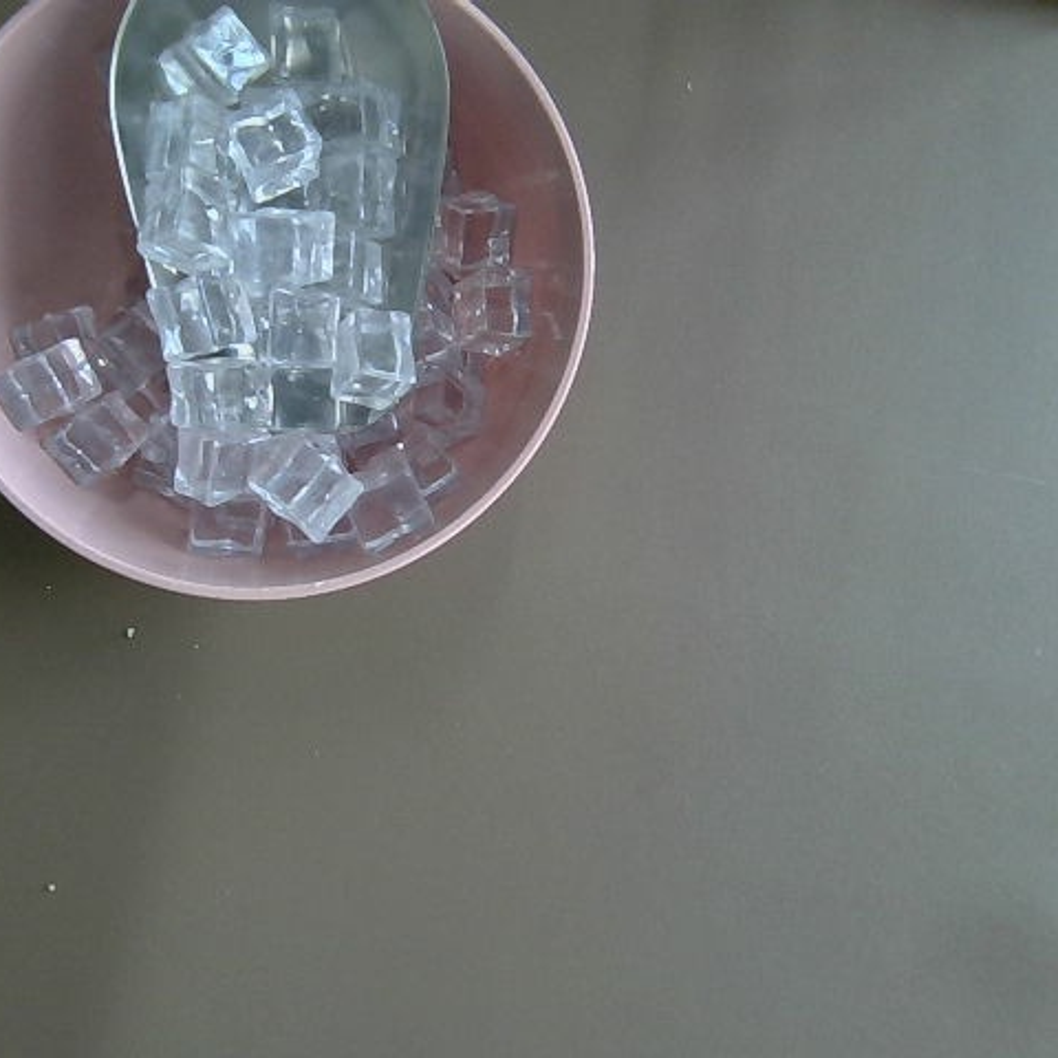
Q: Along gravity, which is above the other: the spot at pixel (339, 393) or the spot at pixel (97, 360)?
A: spot at pixel (339, 393)
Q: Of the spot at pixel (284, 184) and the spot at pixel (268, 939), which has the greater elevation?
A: spot at pixel (284, 184)
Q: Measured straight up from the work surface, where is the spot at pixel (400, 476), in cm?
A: 8
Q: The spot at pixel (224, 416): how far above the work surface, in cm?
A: 8
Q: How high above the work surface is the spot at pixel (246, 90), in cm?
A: 9
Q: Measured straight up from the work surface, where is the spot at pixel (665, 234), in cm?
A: 0
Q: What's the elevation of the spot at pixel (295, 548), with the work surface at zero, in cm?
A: 6
